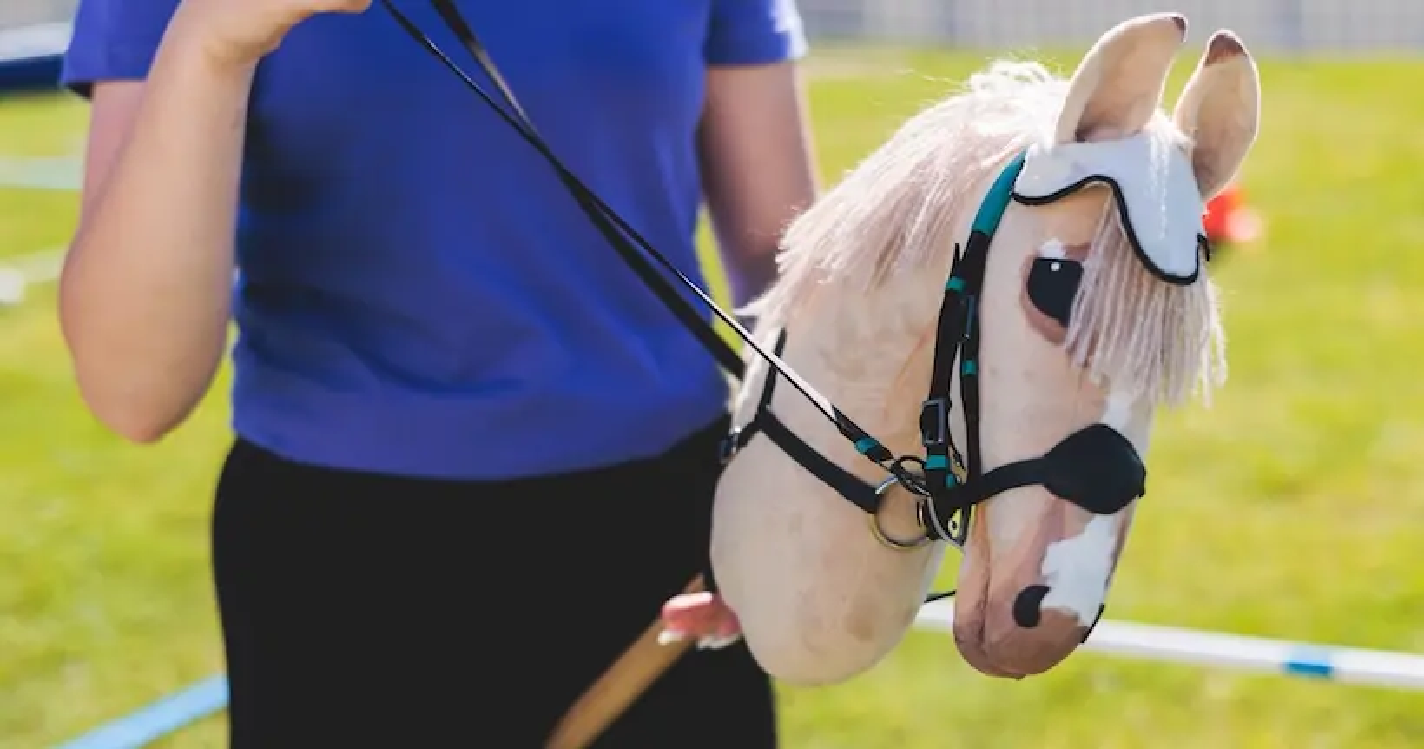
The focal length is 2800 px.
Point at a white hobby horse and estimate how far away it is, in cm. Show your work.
Position in the image: (1035, 358)
Edge pixels: (780, 676), (1181, 19)
Span in pixels = sqrt((1181 - 780)**2 + (676 - 19)**2) = 770 px
Real span ~ 43.0 cm
Depth = focal length * real span / span in pixels = 2800 * 43.0 / 770 = 156.4 cm
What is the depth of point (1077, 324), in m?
1.514
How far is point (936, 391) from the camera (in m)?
1.598
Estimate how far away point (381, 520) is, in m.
1.885
